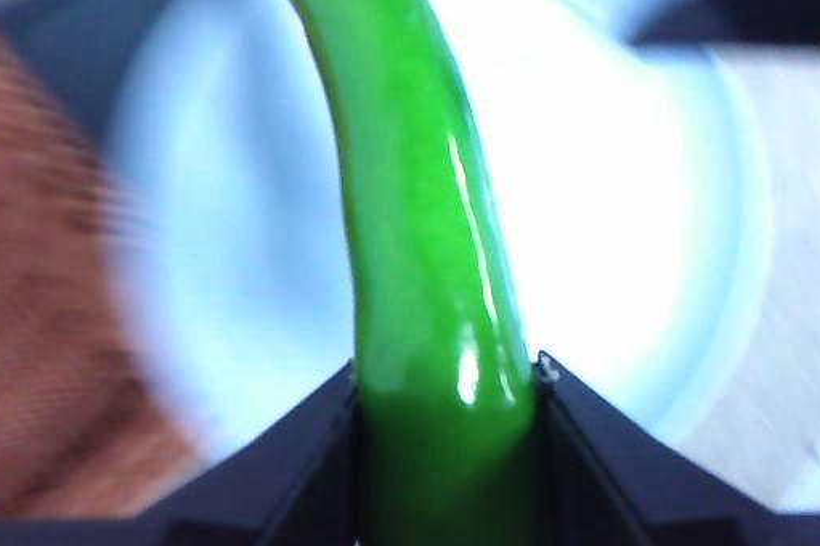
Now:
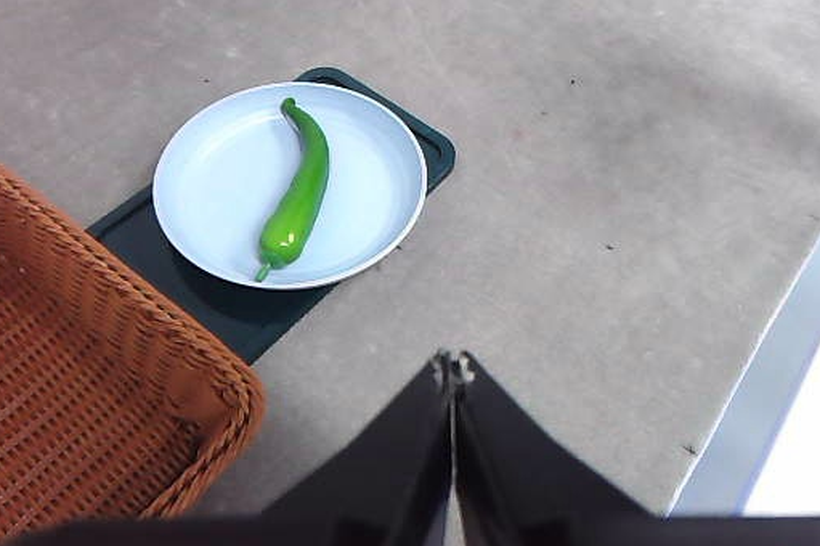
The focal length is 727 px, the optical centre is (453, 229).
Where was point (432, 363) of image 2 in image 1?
on the gripper
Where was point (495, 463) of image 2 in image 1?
on the gripper
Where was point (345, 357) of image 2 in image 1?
hidden
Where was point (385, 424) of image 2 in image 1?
on the gripper
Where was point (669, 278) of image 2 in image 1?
out of view
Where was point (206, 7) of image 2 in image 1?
out of view
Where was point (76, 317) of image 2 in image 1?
out of view
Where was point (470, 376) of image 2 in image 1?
on the gripper
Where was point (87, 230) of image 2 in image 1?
out of view
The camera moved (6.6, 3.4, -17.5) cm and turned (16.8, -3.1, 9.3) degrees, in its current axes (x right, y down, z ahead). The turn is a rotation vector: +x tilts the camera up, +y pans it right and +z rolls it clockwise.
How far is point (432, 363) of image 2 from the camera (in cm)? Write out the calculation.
Same point in image 1: it moves with the camera, so can't triangulate
Depth by eye ≈ 12.5 cm
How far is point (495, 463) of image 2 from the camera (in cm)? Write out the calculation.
Same point in image 1: it moves with the camera, so can't triangulate
Depth by eye ≈ 8.9 cm
